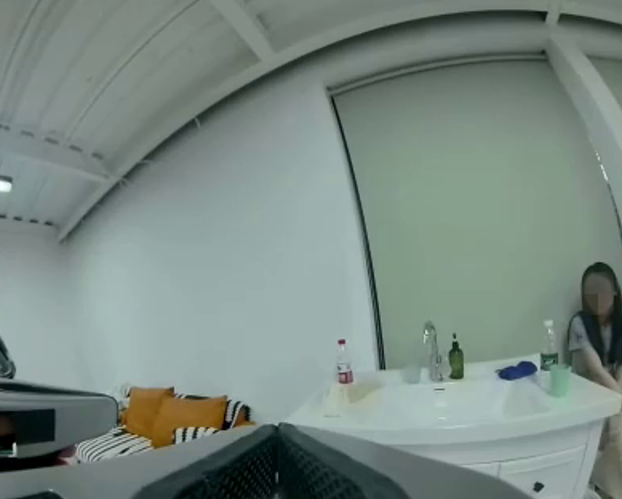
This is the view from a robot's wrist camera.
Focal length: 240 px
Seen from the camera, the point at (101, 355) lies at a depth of 7 feet.
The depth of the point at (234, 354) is 5 feet.
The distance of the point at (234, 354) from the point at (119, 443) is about 4 feet.
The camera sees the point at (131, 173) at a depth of 8 feet.
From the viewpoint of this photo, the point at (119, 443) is 3 feet away.
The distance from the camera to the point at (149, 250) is 6 feet.
